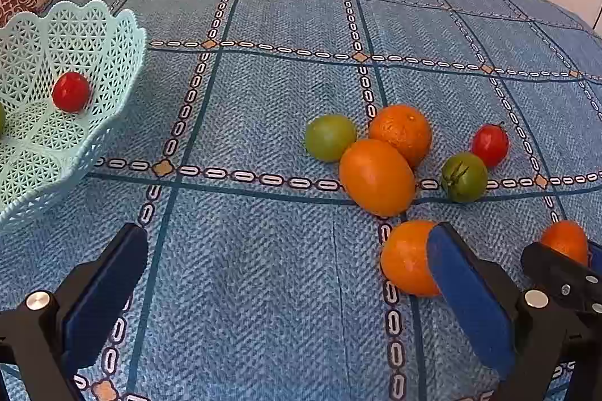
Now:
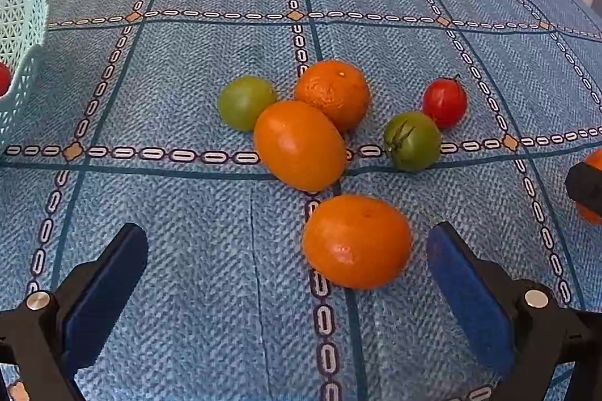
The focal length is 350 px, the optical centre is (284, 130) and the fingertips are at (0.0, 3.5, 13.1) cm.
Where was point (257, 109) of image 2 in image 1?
[343, 145]
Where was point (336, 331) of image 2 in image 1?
[403, 332]
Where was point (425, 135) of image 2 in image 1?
[477, 173]
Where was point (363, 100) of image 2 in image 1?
[427, 142]
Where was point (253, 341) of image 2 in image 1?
[335, 339]
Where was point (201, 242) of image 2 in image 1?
[291, 255]
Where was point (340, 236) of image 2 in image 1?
[412, 255]
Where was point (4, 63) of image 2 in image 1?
[81, 75]
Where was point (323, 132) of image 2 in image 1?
[399, 168]
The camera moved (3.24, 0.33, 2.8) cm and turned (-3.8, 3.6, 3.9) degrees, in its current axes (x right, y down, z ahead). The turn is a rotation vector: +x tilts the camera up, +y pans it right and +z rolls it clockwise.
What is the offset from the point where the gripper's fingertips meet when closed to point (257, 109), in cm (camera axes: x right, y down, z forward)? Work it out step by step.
Same point in image 1: (343, 145)
Lens distortion: small
Corrected for the turn = (343, 145) rotated by (3.8, -3.6, -3.9) degrees = (321, 118)
Parallax in x = 321 - 257 = 64 px
Pixels from centre = 321 - 284 = 37 px
Depth = (focal length × move right - pixels from centre × move ahead) / parallax = (350 × 3.24 - 37 × 2.8) / 64 = (1134 - 103.6) / 64 = 1030.4 / 64 = 16.1 cm
Right of the camera = (x - centre x) × depth / focal length = (257 - 284) × 16.1 / 350 = -1.2 cm
Down from the camera = (y - centre y) × depth / focal length = (109 - 130) × 16.1 / 350 = -1.0 cm
Offset = (right, down, depth) - fingertips = (-1.2, -1.0, 16.1) - (0.0, 3.5, 13.1) = (-1.2, -4.5, 3.0) cm
Between the fingers? no
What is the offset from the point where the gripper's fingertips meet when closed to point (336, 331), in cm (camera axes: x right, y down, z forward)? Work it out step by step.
Same point in image 1: (403, 332)
Lens distortion: too large to triangulate
Depth by eye ≈ 11.9 cm
Right of the camera ≈ 2.0 cm
Down from the camera ≈ 7.9 cm
Offset = (right, down, depth) - fingertips = (2.0, 7.9, 11.9) - (0.0, 3.5, 13.1) = (2.0, 4.4, -1.2) cm
Between the fingers? no
